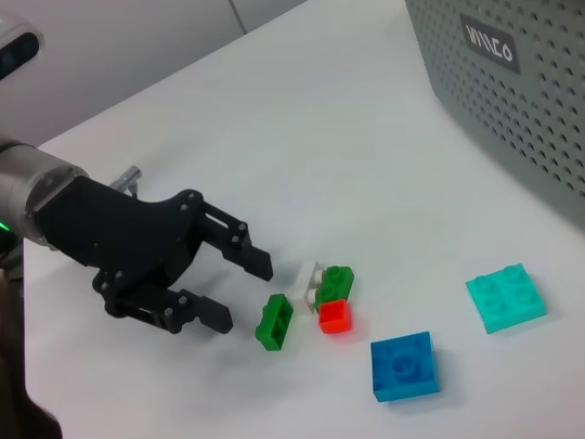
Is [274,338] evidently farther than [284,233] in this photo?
No

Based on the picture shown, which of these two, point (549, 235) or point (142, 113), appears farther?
point (142, 113)

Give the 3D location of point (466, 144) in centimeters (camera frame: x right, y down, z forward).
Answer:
(12.5, -5.4, 46.8)

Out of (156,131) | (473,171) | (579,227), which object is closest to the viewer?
(579,227)

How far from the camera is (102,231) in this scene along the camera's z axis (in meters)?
0.373

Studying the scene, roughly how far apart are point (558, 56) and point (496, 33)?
5.4 cm

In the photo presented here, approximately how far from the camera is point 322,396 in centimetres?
35.4

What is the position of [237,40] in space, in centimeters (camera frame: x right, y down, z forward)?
(-6.5, -21.3, 78.7)

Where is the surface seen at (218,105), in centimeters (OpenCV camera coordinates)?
(-7.6, -11.6, 67.4)

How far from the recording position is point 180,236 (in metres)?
0.371

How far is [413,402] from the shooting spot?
1.080 ft

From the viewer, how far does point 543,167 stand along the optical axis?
14.30 inches

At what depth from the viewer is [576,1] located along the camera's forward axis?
26.1 centimetres

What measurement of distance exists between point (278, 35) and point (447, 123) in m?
0.317

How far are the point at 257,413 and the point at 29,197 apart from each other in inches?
7.13

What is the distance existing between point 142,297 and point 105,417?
0.329ft

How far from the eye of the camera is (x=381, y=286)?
0.398 meters

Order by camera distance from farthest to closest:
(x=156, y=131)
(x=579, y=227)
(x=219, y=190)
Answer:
(x=156, y=131)
(x=219, y=190)
(x=579, y=227)

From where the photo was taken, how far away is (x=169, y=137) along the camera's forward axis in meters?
0.661

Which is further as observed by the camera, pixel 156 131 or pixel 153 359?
pixel 156 131

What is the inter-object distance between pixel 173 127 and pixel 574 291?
0.448 metres

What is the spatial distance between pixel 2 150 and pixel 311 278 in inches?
8.09

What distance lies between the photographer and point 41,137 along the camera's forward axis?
0.864 meters
